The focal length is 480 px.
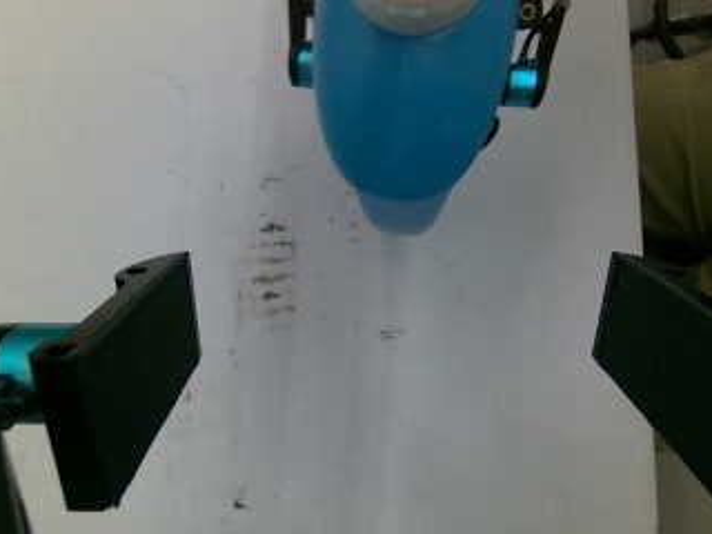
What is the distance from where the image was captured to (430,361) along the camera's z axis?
31.0cm

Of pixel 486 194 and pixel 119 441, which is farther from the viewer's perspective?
pixel 486 194

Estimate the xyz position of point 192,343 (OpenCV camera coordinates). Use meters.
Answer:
(-0.037, 0.017, 0.108)

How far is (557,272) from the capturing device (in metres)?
0.309

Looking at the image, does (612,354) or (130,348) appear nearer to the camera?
(130,348)

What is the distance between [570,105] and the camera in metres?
0.318

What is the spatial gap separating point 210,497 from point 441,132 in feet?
0.917

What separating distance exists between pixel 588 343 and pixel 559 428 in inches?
2.20

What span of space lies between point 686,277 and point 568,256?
23.2 centimetres

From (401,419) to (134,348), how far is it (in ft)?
0.827

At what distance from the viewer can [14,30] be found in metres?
0.356

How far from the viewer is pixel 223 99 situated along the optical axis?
0.338 m

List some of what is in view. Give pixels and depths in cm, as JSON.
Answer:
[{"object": "bottle", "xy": [406, 105], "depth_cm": 14.7}]

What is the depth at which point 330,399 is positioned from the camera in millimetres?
313

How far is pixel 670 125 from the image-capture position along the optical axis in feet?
1.418

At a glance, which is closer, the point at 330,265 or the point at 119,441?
the point at 119,441

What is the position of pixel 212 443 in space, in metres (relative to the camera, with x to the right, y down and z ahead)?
(-0.094, 0.116, 0.316)

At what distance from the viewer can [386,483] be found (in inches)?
12.02
